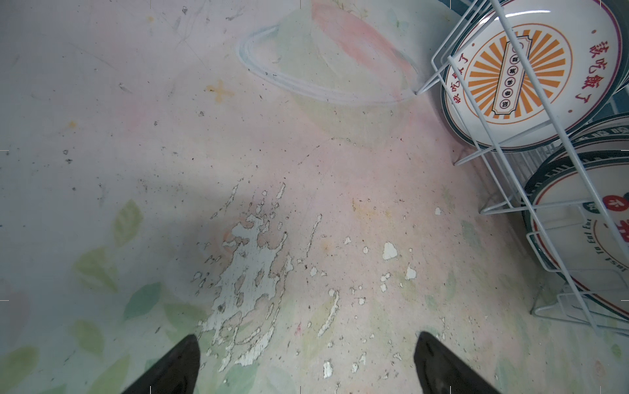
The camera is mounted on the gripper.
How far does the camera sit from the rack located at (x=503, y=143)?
29 cm

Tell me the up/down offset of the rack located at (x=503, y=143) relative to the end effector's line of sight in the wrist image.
up by 4 cm

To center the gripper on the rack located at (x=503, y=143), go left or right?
right

